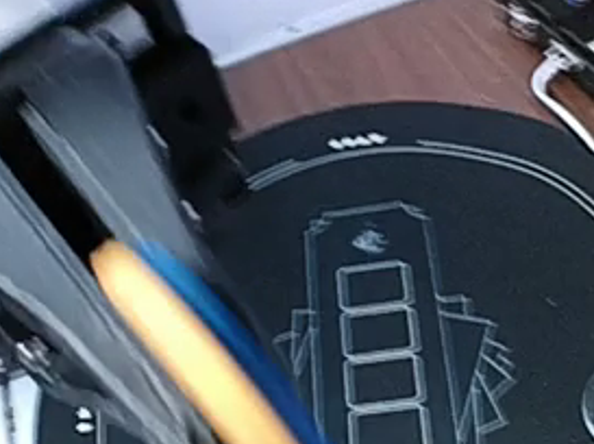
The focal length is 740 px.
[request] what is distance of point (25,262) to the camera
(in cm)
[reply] 11.8 centimetres, roughly.
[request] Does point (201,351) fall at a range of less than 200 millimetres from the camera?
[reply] yes
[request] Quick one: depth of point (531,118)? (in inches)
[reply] Roughly 22.2 inches.
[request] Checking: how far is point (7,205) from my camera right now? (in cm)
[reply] It's roughly 12.2 centimetres from the lens.
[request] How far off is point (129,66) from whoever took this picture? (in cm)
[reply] Approximately 16.6 centimetres.
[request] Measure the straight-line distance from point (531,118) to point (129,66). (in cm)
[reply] Around 45.9 centimetres, point to point.
